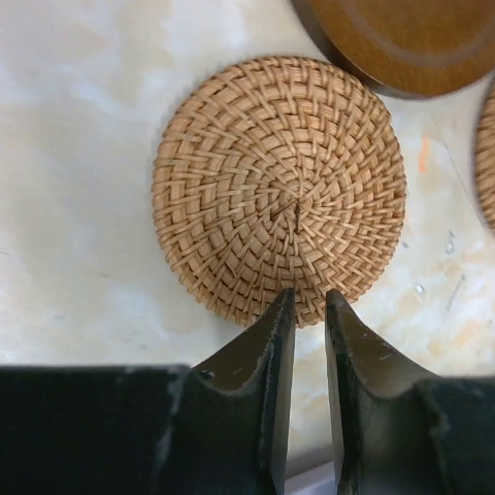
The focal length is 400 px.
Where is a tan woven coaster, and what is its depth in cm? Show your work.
Pixel: (279, 175)
Edge pixels: (153, 191), (404, 191)
Span in pixels = 404 − 153 = 251 px
Physical span ≈ 9.4 cm
Distance from the camera = focal length × physical span / span in pixels = 400 × 9.4 / 251 = 15.0 cm
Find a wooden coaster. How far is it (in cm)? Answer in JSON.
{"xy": [420, 48], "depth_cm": 15.1}
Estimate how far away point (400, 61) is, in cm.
14.9
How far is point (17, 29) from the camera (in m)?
0.11
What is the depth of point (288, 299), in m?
0.13
